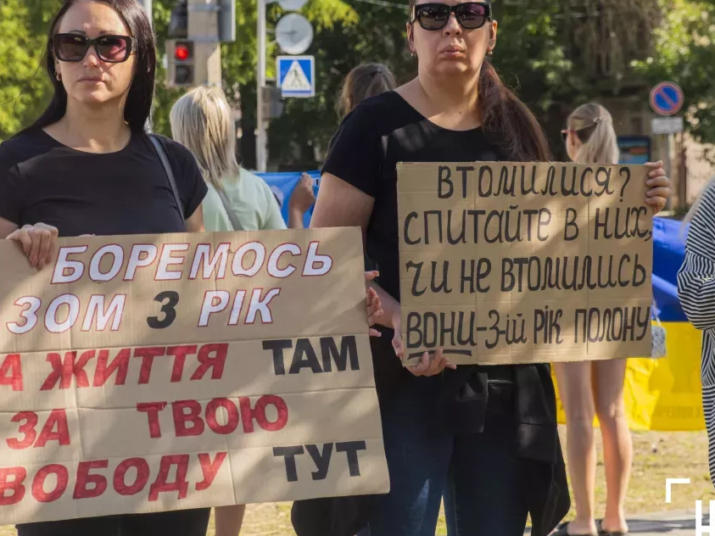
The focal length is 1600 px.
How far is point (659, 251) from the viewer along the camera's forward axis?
7424mm

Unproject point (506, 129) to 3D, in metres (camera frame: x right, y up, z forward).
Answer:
(0.37, 0.35, 4.03)

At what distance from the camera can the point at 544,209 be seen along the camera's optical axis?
4.05 meters

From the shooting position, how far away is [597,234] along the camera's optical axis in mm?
4128

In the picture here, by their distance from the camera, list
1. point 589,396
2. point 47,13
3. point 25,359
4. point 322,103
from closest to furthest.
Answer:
point 25,359 < point 589,396 < point 47,13 < point 322,103

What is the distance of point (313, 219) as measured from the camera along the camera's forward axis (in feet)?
12.9

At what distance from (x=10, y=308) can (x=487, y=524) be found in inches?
49.5

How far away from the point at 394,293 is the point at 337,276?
7.4 inches

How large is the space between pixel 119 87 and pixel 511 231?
104 cm

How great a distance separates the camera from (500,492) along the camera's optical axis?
3894 millimetres

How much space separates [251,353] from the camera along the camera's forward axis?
3.76 metres

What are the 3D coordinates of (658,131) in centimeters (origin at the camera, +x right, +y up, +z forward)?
(553, 251, 2972)

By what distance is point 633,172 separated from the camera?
4.16 metres

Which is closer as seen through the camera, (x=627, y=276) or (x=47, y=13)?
(x=627, y=276)

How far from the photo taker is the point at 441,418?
151 inches

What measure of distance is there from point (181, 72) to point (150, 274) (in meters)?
12.9

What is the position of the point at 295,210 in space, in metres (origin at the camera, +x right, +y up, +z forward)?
(-0.29, 0.26, 7.38)

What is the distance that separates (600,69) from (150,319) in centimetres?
4169

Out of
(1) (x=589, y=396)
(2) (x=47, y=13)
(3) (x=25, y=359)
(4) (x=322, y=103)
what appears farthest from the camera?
(4) (x=322, y=103)

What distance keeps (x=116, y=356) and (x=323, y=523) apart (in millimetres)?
698

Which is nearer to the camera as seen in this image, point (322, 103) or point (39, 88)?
point (39, 88)

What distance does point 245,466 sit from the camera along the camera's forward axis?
12.1ft

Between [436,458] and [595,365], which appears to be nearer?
[436,458]
